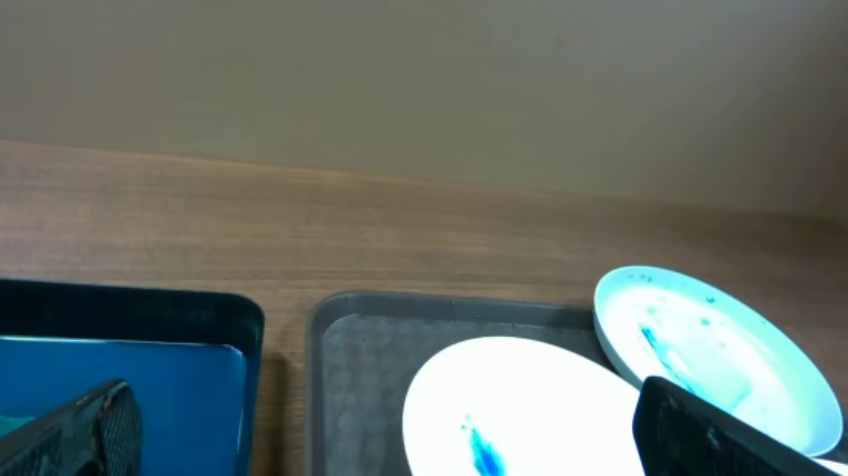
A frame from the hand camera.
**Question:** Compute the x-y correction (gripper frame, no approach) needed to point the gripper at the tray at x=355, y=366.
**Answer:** 2.2 cm to the left, 16.0 cm down

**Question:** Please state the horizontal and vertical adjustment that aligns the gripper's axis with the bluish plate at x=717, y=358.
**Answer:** 27.1 cm to the right, 20.2 cm down

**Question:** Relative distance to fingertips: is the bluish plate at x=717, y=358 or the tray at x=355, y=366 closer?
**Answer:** The tray

